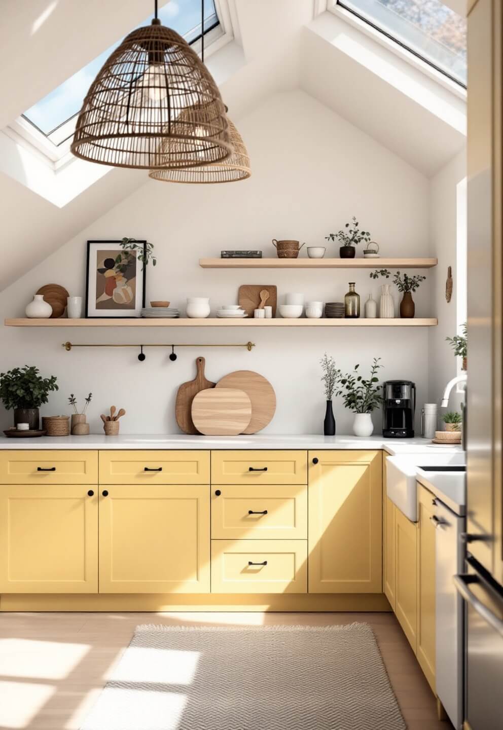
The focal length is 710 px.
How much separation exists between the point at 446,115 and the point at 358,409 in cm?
170

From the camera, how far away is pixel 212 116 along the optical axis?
1978 mm

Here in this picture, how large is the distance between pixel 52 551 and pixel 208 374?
138cm

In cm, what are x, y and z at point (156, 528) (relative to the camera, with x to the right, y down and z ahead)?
(-50, 87, 379)

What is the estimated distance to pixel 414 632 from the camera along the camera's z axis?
2930 millimetres

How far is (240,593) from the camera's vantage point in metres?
3.81

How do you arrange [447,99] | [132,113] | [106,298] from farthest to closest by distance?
[106,298] > [447,99] > [132,113]

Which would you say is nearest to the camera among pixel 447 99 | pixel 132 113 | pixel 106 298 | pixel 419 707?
pixel 132 113

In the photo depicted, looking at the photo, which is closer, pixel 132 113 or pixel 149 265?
pixel 132 113

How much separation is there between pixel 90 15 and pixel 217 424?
7.85 feet

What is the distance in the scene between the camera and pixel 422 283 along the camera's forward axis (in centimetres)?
439

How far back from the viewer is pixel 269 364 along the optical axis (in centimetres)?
442

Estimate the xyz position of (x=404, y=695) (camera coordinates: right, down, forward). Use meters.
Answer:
(0.61, 1.32, 2.84)

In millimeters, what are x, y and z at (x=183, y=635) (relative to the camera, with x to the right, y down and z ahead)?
(-332, 1318, 3477)

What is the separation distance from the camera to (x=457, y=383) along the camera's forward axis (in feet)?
12.5

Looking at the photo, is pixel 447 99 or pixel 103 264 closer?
pixel 447 99

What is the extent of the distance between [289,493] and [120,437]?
3.52 ft

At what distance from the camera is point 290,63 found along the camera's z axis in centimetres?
394

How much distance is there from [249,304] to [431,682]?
8.01ft

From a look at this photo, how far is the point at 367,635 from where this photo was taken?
3.46 meters

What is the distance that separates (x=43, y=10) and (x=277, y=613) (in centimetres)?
302

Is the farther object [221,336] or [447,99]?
[221,336]

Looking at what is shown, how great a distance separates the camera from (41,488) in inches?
150
